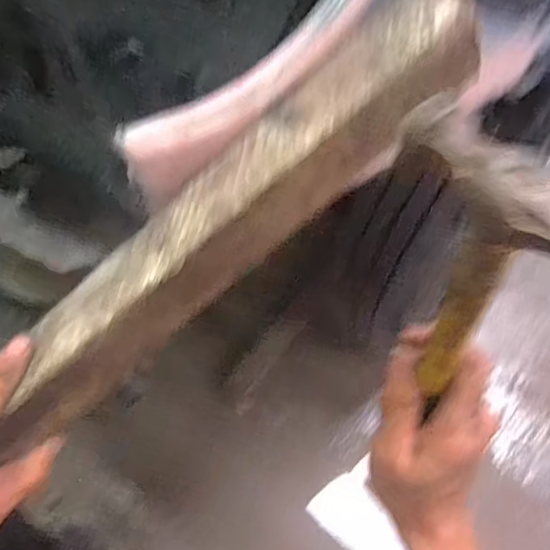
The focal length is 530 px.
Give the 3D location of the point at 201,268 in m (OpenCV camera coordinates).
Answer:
(-0.037, 0.000, 0.275)

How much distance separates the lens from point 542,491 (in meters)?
0.85

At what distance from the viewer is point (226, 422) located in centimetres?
93.1

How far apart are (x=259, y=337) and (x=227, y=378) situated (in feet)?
0.31

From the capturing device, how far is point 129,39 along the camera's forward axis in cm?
45.5

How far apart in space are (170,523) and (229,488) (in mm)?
114

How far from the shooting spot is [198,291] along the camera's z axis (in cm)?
28.4

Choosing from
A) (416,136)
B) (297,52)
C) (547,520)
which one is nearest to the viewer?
(416,136)

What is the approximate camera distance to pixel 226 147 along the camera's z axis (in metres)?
0.29

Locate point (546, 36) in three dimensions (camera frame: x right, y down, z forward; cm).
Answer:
(19.7, -16.7, 40.8)

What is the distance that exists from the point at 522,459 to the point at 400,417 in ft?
2.40

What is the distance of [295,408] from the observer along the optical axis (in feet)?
3.08

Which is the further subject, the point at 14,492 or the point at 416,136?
the point at 14,492

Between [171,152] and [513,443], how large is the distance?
843 mm

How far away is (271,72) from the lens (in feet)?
0.93

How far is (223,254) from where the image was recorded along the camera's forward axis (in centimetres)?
27.5

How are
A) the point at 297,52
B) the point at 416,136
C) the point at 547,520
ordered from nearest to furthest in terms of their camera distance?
the point at 416,136 < the point at 297,52 < the point at 547,520

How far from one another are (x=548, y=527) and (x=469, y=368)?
0.78 meters

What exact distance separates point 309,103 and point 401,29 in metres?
0.05

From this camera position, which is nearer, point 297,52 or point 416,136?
point 416,136

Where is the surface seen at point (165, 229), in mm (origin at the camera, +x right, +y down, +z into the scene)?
(-58, -21, 287)

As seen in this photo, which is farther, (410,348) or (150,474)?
(150,474)

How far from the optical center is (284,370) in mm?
960
